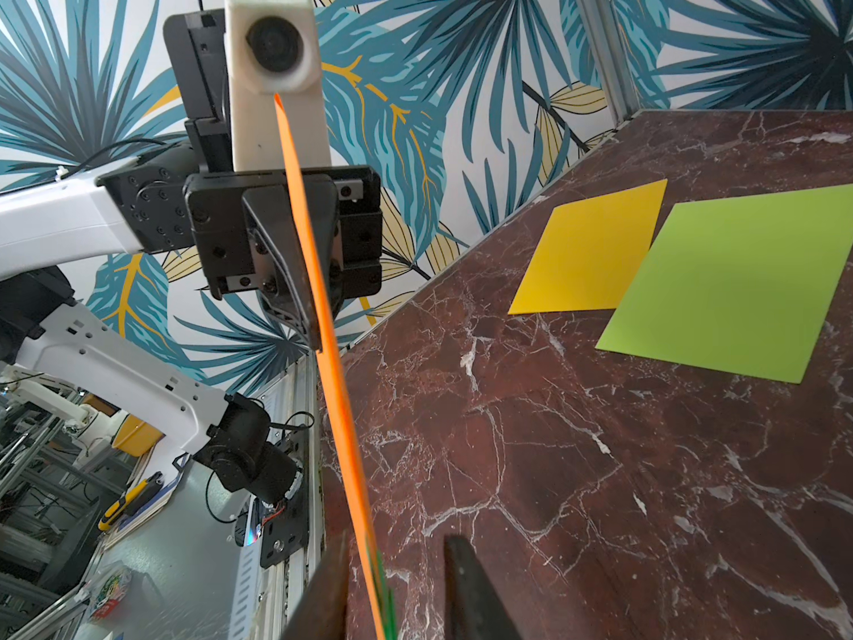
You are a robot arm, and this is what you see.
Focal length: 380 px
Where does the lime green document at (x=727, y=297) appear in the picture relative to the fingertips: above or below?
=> above
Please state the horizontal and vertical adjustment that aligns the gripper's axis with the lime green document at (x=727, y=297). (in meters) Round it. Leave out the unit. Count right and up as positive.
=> [0.30, -0.04]
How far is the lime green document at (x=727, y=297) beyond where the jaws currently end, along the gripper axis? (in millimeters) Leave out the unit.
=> 264
